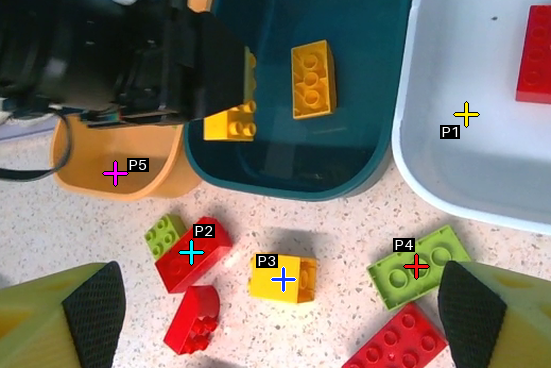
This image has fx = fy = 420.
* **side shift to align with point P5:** left by 17 centimeters
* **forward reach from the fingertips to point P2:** 20 centimeters
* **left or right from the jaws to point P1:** right
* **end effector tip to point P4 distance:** 21 centimeters
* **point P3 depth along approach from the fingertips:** 15 centimeters
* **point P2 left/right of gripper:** left
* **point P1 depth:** 30 centimeters
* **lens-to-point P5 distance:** 44 centimeters
